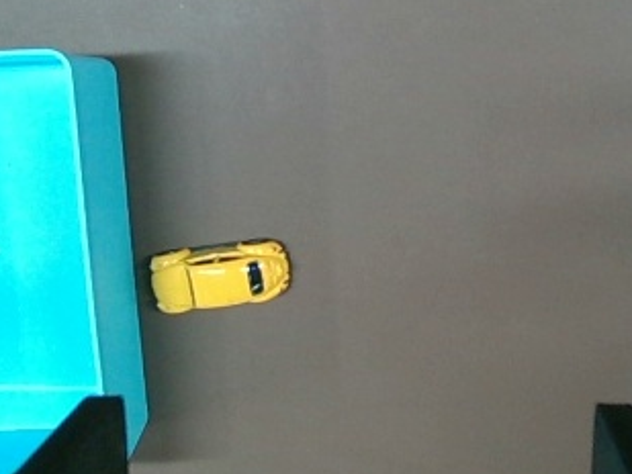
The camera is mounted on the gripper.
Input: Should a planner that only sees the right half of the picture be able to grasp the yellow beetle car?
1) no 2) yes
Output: 1)
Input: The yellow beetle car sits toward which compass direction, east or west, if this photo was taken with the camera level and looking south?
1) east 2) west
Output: 1)
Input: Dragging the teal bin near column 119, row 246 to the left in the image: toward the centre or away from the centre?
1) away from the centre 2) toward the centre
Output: 1)
